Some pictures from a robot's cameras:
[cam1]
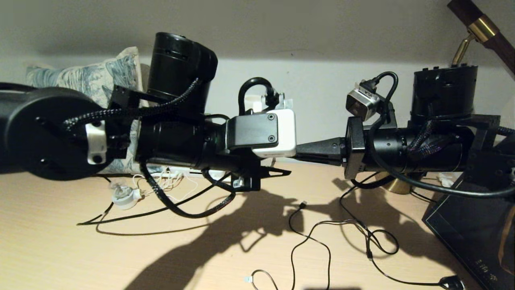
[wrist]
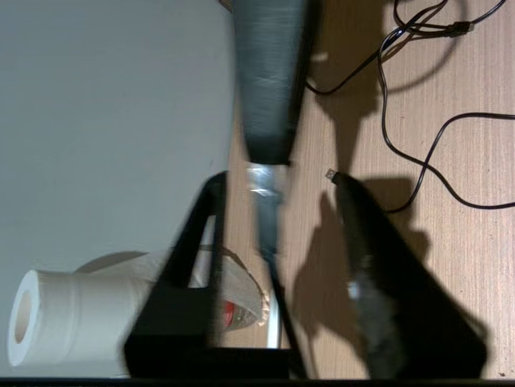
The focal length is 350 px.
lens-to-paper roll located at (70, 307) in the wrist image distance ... 30 cm.
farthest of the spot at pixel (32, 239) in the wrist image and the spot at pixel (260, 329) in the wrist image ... The spot at pixel (260, 329) in the wrist image.
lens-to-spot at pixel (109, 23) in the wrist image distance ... 47 cm.
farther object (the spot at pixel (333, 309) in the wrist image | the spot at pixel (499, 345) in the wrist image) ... The spot at pixel (333, 309) in the wrist image.
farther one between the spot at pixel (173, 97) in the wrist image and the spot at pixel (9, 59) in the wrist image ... The spot at pixel (173, 97) in the wrist image.
